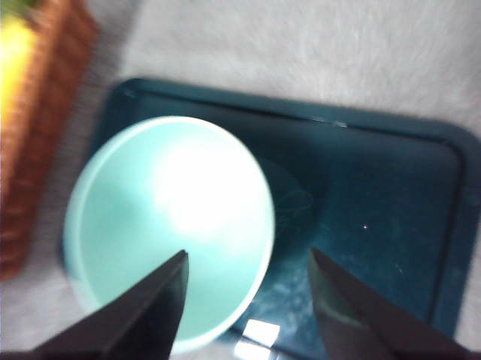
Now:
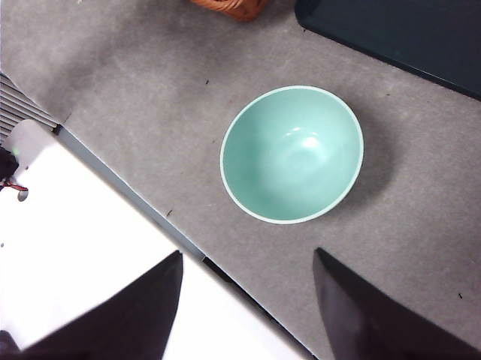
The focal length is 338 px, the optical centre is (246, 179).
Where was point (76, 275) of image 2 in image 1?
out of view
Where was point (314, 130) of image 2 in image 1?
out of view
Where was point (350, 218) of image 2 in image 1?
out of view
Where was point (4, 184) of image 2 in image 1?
out of view
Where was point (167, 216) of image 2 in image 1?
out of view
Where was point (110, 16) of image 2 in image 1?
out of view
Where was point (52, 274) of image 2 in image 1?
out of view
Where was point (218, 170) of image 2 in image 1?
out of view
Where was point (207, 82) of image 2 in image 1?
out of view
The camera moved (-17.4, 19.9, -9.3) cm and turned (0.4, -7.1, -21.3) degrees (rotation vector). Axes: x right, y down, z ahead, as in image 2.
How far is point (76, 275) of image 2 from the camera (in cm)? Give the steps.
Match in image 1: out of view, so can't triangulate
Depth ≈ 38.3 cm
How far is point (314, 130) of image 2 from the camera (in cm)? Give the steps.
Match in image 1: out of view, so can't triangulate
Depth ≈ 32.2 cm
